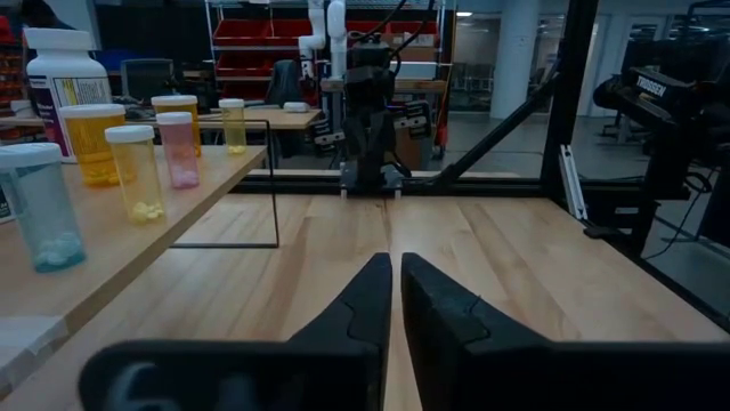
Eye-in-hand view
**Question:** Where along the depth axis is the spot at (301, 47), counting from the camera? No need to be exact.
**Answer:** 96 inches

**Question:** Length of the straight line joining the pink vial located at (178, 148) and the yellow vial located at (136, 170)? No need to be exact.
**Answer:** 3 inches

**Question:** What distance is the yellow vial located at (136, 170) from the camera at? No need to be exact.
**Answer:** 9 inches

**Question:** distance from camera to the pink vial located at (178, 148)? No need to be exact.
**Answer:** 12 inches

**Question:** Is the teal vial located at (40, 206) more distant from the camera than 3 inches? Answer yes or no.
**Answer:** yes

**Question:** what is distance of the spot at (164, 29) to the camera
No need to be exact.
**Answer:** 172 inches

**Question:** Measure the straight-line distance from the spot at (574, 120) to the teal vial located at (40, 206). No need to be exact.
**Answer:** 31 inches

